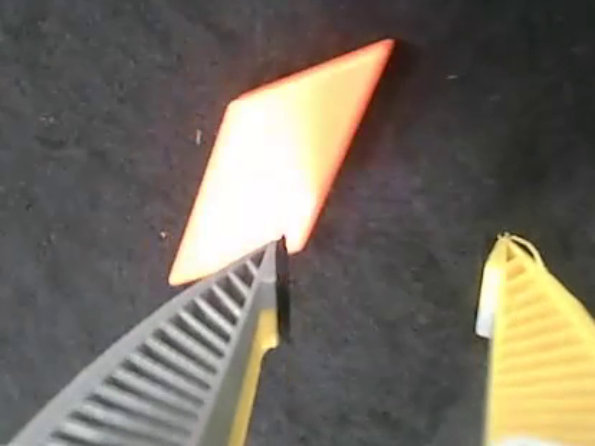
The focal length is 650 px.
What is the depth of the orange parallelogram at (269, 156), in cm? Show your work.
True size ≈ 2.9 cm
Edge pixels: (218, 133), (330, 184)
Size in the image = sqrt((330 - 218)^2 + (184 - 133)^2) = 123 px
Distance = focal length * true size / size in the image = 650 * 2.9 / 123 = 15.3 cm
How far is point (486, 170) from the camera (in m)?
0.142
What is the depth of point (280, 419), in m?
0.183
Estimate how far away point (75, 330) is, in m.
0.188
